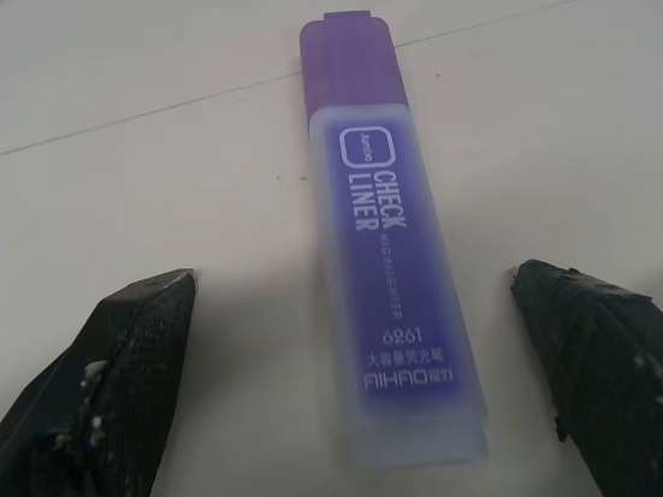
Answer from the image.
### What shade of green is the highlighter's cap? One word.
Purple

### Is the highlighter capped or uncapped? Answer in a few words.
It's capped.

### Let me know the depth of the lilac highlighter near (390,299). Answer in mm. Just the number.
87

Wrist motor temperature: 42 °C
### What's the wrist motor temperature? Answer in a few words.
42 °C

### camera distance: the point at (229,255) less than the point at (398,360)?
No

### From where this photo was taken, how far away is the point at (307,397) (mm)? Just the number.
91

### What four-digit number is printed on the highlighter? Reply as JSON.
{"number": "6261"}

